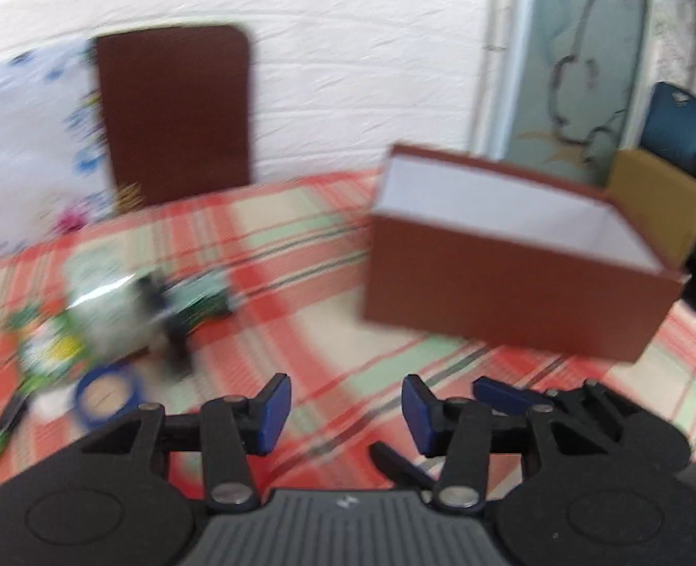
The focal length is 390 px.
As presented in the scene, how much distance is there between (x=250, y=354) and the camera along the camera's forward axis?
0.921 ft

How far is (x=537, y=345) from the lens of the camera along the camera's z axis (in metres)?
0.298

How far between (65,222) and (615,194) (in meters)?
1.434

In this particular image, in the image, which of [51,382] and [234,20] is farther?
[234,20]

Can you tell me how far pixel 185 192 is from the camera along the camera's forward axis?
479mm

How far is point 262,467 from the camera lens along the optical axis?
208mm

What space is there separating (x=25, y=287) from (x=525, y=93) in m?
0.969

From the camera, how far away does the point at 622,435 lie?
0.425ft

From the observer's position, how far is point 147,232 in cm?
39.6

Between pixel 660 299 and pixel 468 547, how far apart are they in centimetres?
31.5

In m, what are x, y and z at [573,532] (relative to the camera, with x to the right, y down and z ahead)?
(0.036, 0.039, 0.043)

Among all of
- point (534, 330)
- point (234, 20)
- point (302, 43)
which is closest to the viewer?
point (534, 330)

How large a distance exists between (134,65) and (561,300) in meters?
0.505

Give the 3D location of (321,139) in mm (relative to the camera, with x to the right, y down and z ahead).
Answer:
(-42, -227, 579)

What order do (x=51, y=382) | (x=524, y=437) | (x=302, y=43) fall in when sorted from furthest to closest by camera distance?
(x=302, y=43) > (x=51, y=382) > (x=524, y=437)

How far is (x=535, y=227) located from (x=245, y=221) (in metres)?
0.338

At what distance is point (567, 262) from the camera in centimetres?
24.1

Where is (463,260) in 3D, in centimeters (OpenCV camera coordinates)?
(8.0, -1.6, 25.8)

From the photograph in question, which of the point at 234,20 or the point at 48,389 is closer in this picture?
the point at 48,389

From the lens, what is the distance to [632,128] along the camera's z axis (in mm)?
1088

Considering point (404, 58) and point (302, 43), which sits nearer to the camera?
point (302, 43)

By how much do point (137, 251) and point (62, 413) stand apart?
0.205 m

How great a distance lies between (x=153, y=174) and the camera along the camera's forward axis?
441 mm
